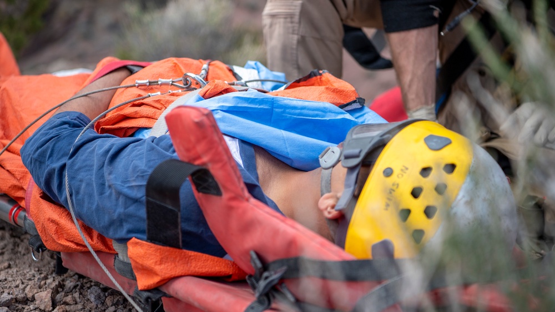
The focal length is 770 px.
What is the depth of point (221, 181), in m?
1.040
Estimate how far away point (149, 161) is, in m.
1.174
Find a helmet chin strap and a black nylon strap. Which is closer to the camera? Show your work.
Helmet chin strap: at (328, 167), depth ~ 116.9 cm
Black nylon strap: at (339, 269), depth ~ 98.6 cm
Compare the depths: 98.6 < 116.9
Closer: black nylon strap
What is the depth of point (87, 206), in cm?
119.9
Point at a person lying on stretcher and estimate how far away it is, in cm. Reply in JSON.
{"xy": [323, 198], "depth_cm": 113.8}
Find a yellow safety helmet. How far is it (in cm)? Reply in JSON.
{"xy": [415, 187], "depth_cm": 106.5}
